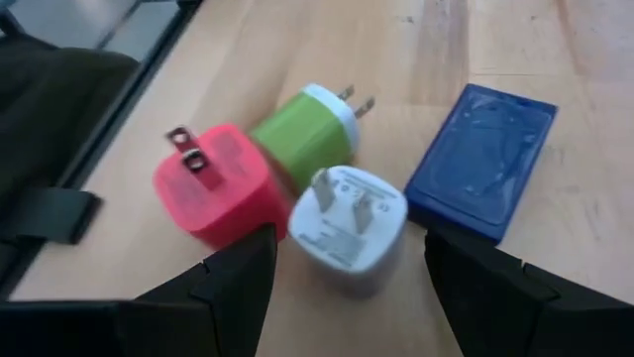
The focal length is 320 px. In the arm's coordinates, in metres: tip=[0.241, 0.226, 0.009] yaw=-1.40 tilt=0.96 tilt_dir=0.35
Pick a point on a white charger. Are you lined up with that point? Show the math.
White charger: at (349, 230)
Where the gripper would land if lowered vertically: (350, 233)
Gap right in the picture ≈ 0.001 m
Gap up in the picture ≈ -0.005 m
Picture right, in the arm's axes = (cos(yaw), sin(yaw)) = (cos(-1.40), sin(-1.40)) = (0.170, -0.985)
Picture up, in the arm's axes = (-sin(yaw), cos(yaw)) = (0.985, 0.170)
Move = gap right × picture right + gap up × picture up = 0.001 × (0.170, -0.985) + (-0.005) × (0.985, 0.170) = (-0.005, -0.002) m
Goal = tip + move = (0.241, 0.226) + (-0.005, -0.002) = (0.236, 0.224) m
Length of the move = √((-0.005)² + (-0.002)²) = 0.005 m
Lined up (within 0.02 m)? 0.005 < 0.02, so yes
